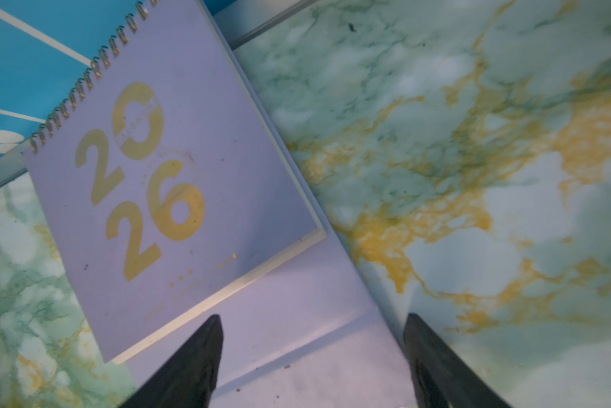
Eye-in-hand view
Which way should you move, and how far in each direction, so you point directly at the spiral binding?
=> Left: 142 mm; up: 77 mm
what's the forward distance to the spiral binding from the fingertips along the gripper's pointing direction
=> About 90 mm
